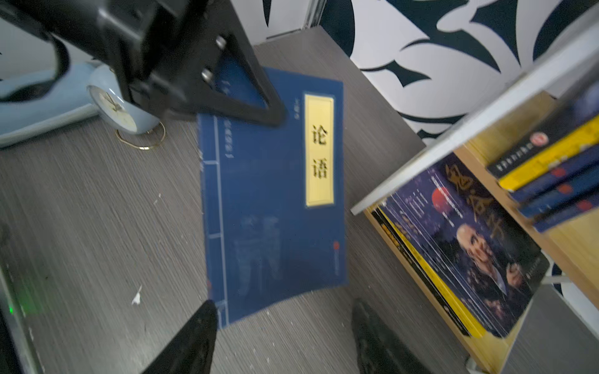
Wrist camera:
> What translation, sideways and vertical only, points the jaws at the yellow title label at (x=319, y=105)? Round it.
Right by 3 centimeters and up by 7 centimeters.
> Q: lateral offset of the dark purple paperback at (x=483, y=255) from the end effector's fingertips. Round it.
Right by 27 centimeters.
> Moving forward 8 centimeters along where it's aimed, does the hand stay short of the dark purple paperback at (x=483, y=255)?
Yep.
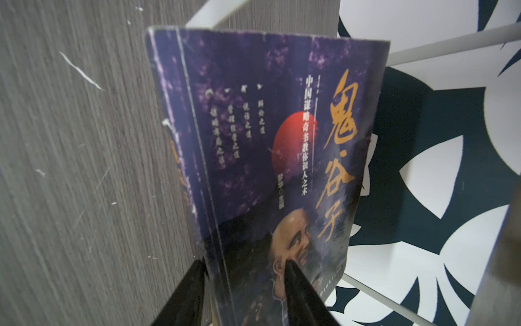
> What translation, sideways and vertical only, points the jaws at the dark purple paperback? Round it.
Right by 1 centimeter and up by 8 centimeters.
